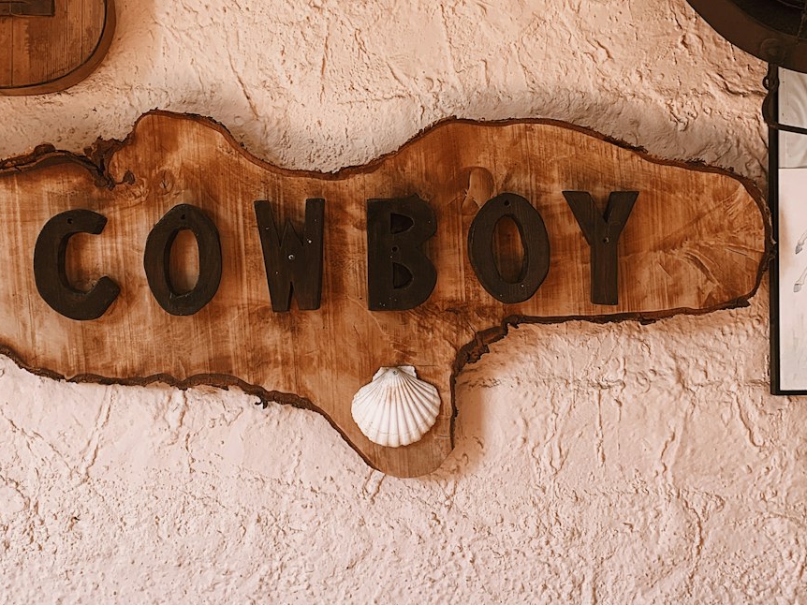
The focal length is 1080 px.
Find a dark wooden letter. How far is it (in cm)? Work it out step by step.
Position in the image: (399, 253)
Endpoints: (397, 311), (404, 197)
Span in the image = sqrt((404 - 397)^2 + (311 - 197)^2) = 114 px
Physical span: about 16.8 cm
Distance = focal length * physical span / span in the image = 1080 * 16.8 / 114 = 159.2 cm
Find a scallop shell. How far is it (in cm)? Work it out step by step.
Position in the image: (395, 406)
Endpoints: (354, 420), (439, 393)
Span in the image = sqrt((439 - 354)^2 + (420 - 393)^2) = 89 px
Physical span: about 13.1 cm
Distance = focal length * physical span / span in the image = 1080 * 13.1 / 89 = 159.0 cm
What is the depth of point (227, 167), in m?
1.60
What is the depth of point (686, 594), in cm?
167.3
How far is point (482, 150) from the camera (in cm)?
159.3
